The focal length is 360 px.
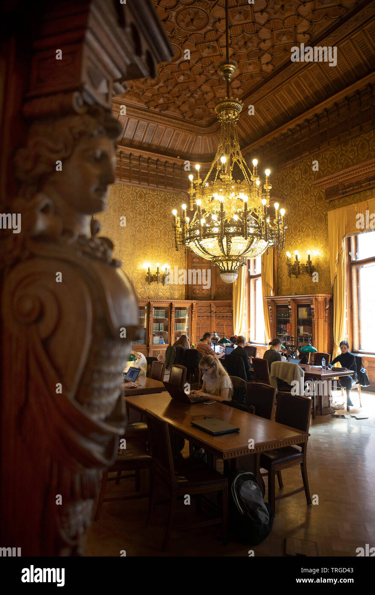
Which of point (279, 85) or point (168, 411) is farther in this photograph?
point (279, 85)

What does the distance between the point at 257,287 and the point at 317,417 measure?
5.87 metres

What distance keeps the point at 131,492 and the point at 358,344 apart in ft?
22.0

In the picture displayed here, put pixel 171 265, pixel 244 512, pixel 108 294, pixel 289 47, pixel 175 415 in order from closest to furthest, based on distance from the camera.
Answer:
pixel 108 294, pixel 244 512, pixel 175 415, pixel 289 47, pixel 171 265

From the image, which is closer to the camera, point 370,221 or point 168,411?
point 168,411

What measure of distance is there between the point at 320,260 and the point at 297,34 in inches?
191

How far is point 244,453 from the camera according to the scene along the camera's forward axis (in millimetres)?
2633

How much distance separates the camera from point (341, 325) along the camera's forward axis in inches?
326

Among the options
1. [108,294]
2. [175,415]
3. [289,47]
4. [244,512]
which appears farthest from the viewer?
[289,47]

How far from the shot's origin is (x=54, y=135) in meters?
0.72

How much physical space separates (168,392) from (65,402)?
158 inches

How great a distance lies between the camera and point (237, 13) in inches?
262

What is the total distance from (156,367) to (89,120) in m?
5.19

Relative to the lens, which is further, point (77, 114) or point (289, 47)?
point (289, 47)

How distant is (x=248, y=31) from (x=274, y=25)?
0.50 m

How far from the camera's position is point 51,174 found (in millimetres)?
725

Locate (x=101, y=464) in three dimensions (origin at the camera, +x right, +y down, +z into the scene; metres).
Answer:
(-0.17, 0.33, 0.70)

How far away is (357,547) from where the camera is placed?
2678 millimetres

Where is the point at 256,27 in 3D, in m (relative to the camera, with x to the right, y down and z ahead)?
(1.37, -5.32, 7.01)

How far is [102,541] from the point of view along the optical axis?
8.99 feet

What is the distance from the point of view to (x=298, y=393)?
5.85 m

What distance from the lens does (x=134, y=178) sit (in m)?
11.3

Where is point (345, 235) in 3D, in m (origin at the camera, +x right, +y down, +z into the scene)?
(3.65, -1.43, 8.20)
